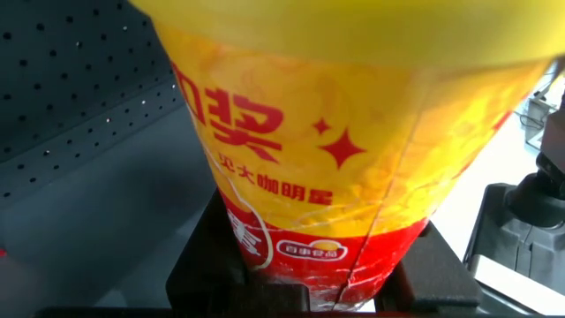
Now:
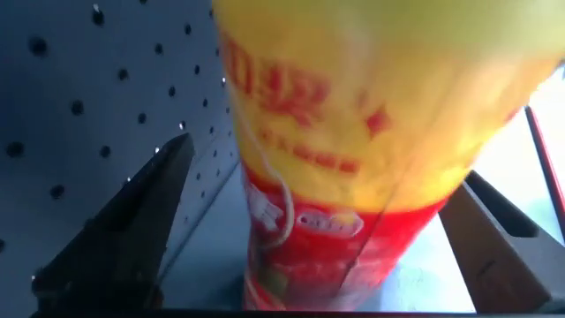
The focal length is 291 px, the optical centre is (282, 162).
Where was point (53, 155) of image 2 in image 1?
[133, 39]
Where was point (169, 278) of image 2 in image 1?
[156, 124]
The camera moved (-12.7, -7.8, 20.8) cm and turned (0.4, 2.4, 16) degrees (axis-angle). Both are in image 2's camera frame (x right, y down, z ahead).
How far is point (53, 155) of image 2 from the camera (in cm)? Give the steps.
Same point in image 1: (133, 39)
Lens distortion: small
With the camera's turn undone = (133, 39) rotated by (-0.4, -2.4, -16) degrees = (89, 87)
Disparity in y = 87 - 155 = -68 px
Pixels from centre = 87 - 162 = -75 px
Depth = (focal length × move down - pixels from centre × move ahead) / disparity = (291 × (-7.8) - (-75) × 20.8) / (-68) = (-2269.8 - (-1560)) / (-68) = -709.8 / (-68) = 10.4 cm
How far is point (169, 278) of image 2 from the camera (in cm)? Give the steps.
Same point in image 1: (156, 124)
Lens distortion: small
With the camera's turn undone = (156, 124) rotated by (-0.4, -2.4, -16) degrees = (136, 164)
Disparity in y = 164 - 278 = -114 px
Pixels from centre = 164 - 162 = 2 px
Depth = (focal length × move down - pixels from centre × move ahead) / disparity = (291 × (-7.8) - 2 × 20.8) / (-114) = (-2269.8 - 41.6) / (-114) = -2311.4 / (-114) = 20.3 cm
